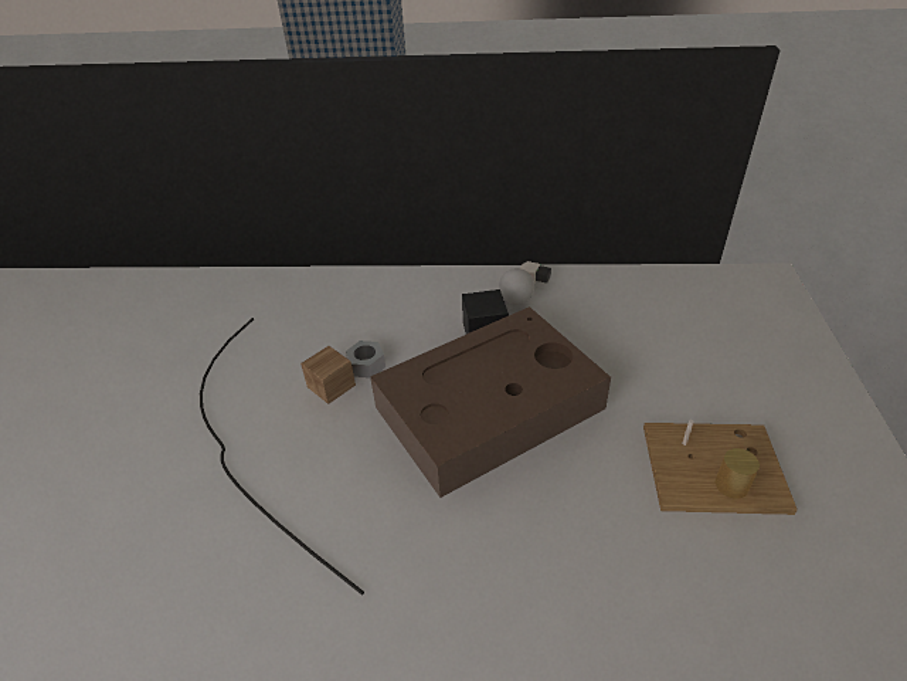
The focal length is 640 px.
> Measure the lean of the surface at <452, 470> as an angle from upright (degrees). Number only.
0
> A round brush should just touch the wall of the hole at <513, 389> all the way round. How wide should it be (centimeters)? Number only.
1.7
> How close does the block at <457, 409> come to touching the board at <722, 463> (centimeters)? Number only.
4.2
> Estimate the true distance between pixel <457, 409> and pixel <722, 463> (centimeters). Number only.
24.4
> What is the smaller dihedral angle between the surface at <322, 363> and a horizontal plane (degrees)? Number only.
0
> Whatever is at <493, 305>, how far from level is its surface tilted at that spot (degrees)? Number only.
0
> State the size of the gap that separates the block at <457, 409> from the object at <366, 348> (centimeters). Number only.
4.2
